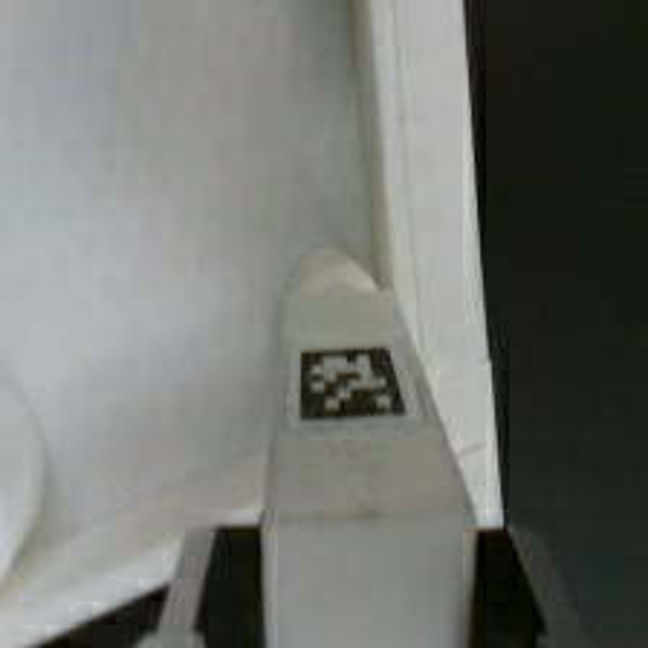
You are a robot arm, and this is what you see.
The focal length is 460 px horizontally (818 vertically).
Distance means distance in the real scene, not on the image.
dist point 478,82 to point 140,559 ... 14 centimeters
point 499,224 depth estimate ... 17 centimeters
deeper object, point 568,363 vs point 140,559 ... point 568,363
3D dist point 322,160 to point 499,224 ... 7 centimeters
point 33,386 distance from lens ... 15 centimeters
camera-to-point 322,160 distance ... 16 centimeters
